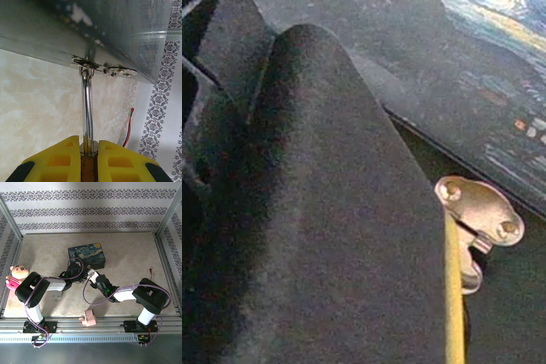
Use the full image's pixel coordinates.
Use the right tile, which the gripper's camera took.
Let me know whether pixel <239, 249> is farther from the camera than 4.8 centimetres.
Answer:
yes
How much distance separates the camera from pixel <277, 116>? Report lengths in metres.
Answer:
Somewhere near 0.074 metres.
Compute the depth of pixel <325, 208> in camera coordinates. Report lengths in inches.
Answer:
About 2.7 inches from the camera.
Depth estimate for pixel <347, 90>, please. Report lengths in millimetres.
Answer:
Close to 82 millimetres.
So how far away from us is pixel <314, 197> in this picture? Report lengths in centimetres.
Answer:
Looks like 6.8 centimetres.
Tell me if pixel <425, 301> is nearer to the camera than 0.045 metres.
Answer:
no
